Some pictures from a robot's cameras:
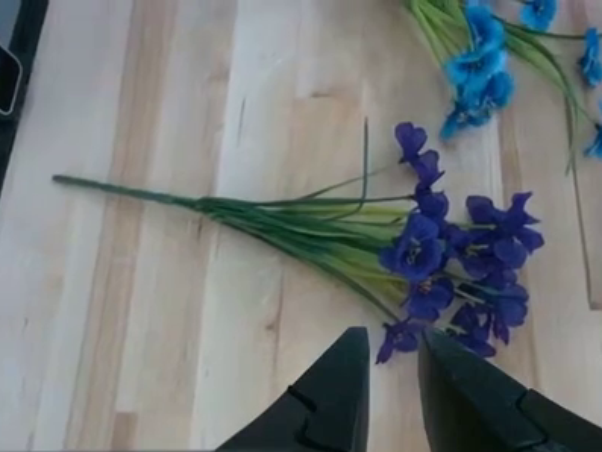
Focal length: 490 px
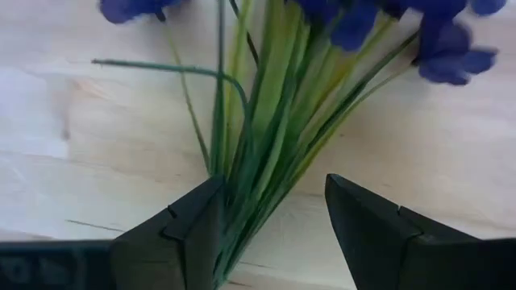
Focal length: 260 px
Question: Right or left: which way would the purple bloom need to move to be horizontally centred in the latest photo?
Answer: left

